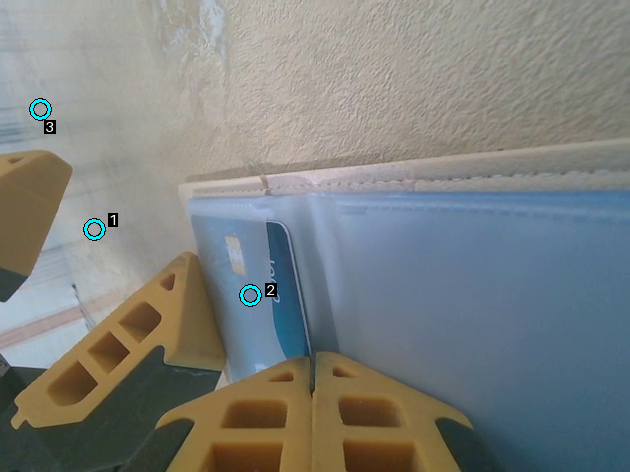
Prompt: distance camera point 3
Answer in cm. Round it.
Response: about 33 cm

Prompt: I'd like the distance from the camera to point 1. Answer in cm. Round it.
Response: about 32 cm

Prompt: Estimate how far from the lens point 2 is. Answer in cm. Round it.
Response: about 11 cm

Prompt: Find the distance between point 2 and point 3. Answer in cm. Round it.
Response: about 34 cm

